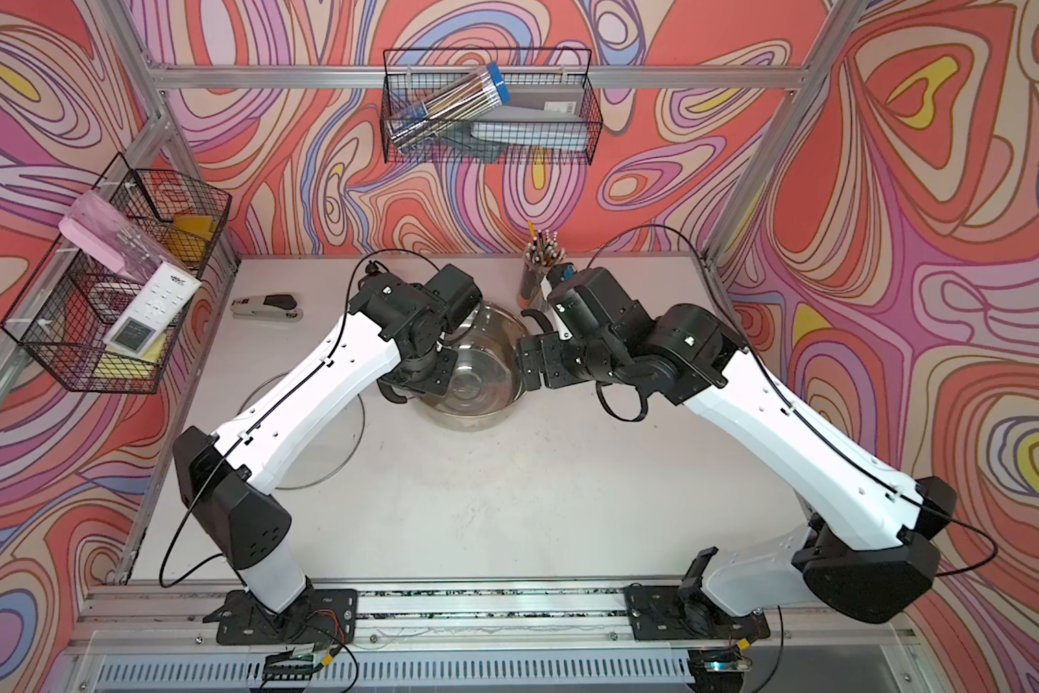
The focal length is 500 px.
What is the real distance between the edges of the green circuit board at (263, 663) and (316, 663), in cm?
8.1
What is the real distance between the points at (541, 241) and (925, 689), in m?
0.885
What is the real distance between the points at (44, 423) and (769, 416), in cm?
88.1
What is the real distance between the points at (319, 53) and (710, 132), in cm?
78.3
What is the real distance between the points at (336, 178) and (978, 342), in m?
1.076
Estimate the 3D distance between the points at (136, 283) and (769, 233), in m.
1.165
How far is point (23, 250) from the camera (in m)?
0.658
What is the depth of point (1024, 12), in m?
0.584
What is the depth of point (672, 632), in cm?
73.0
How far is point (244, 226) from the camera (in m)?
1.190
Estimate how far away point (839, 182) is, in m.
0.857
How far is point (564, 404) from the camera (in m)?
0.983
